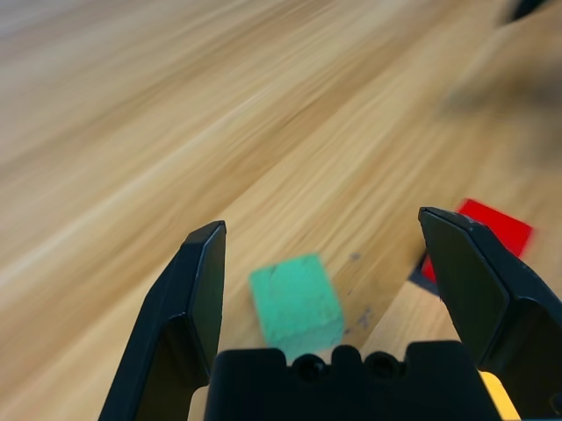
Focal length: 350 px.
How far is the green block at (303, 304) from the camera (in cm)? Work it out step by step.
Actual size ≈ 4.0 cm
Edge pixels: (258, 319), (336, 295)
Size in pixels = √((336 - 258)² + (319 - 295)²) = 82 px
Distance from the camera = focal length × actual size / size in pixels = 350 × 4.0 / 82 = 17.1 cm
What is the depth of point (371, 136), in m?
0.311
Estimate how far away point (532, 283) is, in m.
0.075
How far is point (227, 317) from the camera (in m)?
0.213
